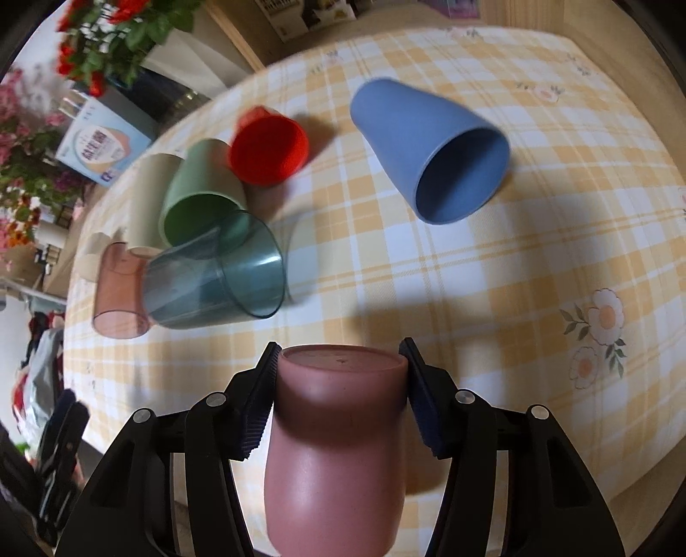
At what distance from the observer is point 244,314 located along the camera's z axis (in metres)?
0.144

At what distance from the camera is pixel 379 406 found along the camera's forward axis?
0.084 meters

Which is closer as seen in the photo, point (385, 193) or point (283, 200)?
point (385, 193)

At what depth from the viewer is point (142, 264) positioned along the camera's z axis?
238mm

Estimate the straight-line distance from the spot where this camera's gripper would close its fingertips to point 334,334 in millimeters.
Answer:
38

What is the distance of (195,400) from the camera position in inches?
7.52

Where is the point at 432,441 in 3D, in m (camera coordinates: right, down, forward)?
(0.029, 0.048, 0.067)

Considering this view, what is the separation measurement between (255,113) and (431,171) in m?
0.148

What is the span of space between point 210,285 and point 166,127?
2.022 feet

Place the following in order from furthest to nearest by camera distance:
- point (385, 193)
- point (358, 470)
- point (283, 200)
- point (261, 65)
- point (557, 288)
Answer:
point (261, 65) > point (283, 200) > point (385, 193) > point (557, 288) > point (358, 470)

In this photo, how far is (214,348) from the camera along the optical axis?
7.75 inches

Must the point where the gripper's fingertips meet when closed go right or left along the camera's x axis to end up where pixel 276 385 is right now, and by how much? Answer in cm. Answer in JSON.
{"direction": "left", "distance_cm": 2.6}

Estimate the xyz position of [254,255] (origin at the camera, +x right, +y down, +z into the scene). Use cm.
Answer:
(-6.1, -2.2, 18.7)

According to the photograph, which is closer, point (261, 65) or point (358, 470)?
point (358, 470)

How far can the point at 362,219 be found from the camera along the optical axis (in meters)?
0.182

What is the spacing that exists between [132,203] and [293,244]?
201mm

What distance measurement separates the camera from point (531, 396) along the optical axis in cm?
11.6

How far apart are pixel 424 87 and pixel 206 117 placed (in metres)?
0.332

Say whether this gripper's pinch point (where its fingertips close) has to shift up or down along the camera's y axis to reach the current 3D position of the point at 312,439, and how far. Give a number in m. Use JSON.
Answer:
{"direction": "down", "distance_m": 0.018}

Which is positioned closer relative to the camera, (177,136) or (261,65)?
(261,65)

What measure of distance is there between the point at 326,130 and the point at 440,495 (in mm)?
304

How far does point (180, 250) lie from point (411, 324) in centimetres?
15.2

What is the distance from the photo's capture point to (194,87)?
32.9cm

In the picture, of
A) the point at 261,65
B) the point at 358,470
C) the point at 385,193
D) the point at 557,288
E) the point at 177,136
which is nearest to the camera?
the point at 358,470

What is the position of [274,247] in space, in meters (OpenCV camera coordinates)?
(-0.047, -0.027, 0.188)

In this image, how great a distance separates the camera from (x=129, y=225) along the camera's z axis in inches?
8.32

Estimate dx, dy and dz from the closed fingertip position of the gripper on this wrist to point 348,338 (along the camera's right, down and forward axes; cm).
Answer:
(0.5, -0.3, 3.4)
